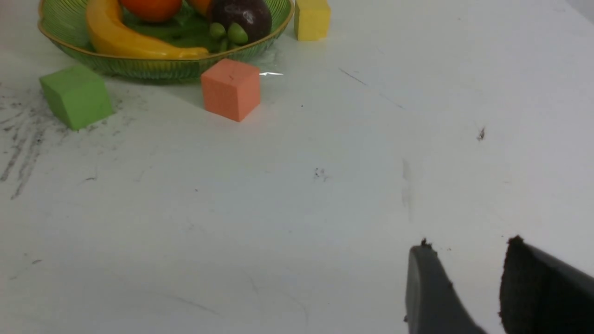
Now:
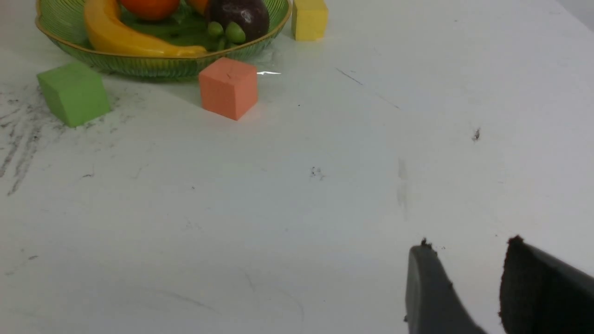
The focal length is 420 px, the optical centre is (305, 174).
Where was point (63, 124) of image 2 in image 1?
[66, 127]
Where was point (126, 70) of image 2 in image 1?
[128, 73]
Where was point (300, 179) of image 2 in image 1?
[303, 181]
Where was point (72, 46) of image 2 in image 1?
[74, 48]
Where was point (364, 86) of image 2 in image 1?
[367, 86]
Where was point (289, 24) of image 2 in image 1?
[292, 24]
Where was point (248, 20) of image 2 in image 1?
[251, 21]
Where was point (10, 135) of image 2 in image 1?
[13, 139]
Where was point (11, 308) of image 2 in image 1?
[15, 313]
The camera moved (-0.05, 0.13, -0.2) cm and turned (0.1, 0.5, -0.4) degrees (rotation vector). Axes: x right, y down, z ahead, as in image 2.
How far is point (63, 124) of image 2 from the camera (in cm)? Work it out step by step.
Same point in image 1: (66, 127)
Lens distortion: small
Corrected for the turn = (66, 127) rotated by (-0.1, -0.5, 0.4) degrees = (62, 126)
Shift in y = 126 - 124 = 2 px, too small to triangulate
Estimated depth ≈ 34.0 cm
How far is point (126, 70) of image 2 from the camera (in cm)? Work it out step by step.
Same point in image 1: (128, 73)
Lens distortion: small
Corrected for the turn = (128, 73) rotated by (-0.1, -0.5, 0.4) degrees = (124, 72)
Shift in x = 124 - 126 = -2 px, too small to triangulate
Estimated depth ≈ 37.1 cm
